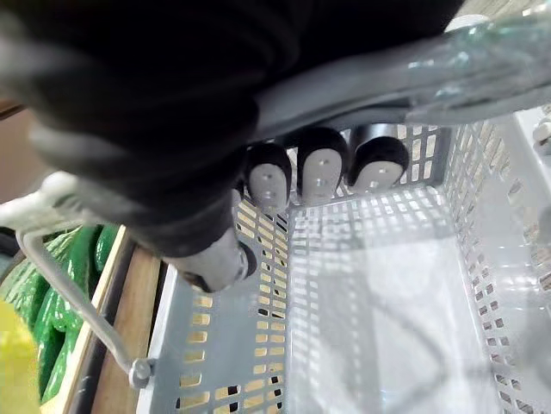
Give the depth of point (65, 136) relative to the camera.
about 49 millimetres
Need depth of point (263, 224) from the camera.
about 326 millimetres
What's the camera depth reading for point (473, 178)?
about 223 millimetres
Tell me how far it is between point (158, 209) and point (297, 145).
about 48 millimetres
What distance is point (297, 145) from the camera at?
about 86 millimetres
Point (158, 209) is how far from the camera?
about 61 millimetres
